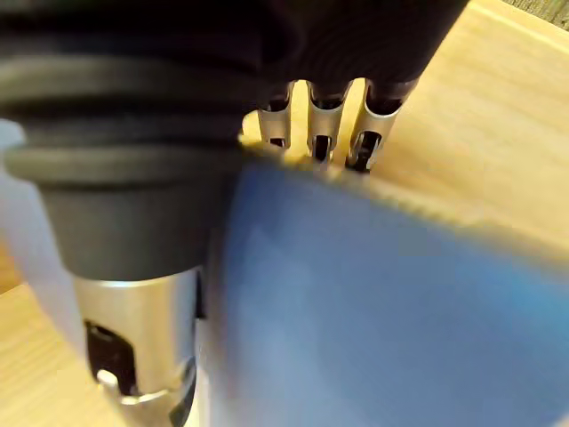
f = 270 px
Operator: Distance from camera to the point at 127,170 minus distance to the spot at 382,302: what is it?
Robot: Close to -1.9 inches.
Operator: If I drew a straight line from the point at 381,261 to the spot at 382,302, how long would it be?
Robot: I'd say 0.6 inches.
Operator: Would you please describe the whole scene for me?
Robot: This is a close-up view of a robotic hand with black parts and silvery metal finger joints. It is around or beside a smooth, blurry blue object that fills much of the lower part of the photo. Behind them is a pale wooden surface, with a small patch of textured flooring in the top right corner.
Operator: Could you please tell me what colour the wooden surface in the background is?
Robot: Light tan.
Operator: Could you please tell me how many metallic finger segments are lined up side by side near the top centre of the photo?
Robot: Three.
